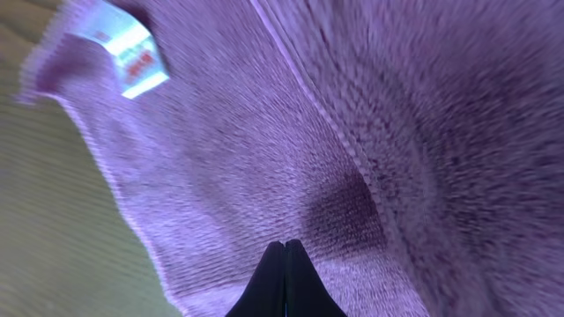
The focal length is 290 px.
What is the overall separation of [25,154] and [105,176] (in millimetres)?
60

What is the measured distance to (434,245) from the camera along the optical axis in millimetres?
89

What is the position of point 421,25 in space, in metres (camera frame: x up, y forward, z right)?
(0.037, 0.079, 0.039)

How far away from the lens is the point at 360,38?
85 mm

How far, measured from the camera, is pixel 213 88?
0.351 feet

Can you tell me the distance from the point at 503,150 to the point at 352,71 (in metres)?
0.048

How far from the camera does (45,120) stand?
0.147 metres

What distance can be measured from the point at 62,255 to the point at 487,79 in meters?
0.221

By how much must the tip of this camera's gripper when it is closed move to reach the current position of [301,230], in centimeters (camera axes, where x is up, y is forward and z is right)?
(0.8, 1.1, 0.8)

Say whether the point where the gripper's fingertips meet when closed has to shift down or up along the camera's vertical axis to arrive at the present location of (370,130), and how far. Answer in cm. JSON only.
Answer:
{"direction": "up", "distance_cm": 4.3}

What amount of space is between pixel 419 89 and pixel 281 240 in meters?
0.071

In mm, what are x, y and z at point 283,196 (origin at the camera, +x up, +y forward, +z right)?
(-15, 107, 1)

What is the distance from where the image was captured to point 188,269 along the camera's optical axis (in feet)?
0.427

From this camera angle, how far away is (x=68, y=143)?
0.145 metres

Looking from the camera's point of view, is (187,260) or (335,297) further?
(187,260)

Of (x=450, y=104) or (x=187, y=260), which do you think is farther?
(x=187, y=260)

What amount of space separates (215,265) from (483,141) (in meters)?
0.109

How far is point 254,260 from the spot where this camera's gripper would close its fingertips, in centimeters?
2.4

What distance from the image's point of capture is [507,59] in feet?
0.244

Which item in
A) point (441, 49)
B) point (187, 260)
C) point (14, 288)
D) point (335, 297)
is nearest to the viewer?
point (441, 49)

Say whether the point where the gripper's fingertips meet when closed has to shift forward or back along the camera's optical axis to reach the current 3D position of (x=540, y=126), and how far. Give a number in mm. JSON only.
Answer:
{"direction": "back", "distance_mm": 20}

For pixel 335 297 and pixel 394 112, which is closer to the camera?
pixel 394 112

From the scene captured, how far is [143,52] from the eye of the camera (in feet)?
0.370

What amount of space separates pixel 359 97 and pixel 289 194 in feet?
0.139

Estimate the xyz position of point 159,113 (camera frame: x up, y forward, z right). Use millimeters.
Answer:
(18, 118, -50)

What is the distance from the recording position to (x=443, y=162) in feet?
0.280

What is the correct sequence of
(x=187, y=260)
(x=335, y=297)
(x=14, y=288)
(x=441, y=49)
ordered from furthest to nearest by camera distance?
(x=14, y=288) > (x=187, y=260) > (x=335, y=297) > (x=441, y=49)
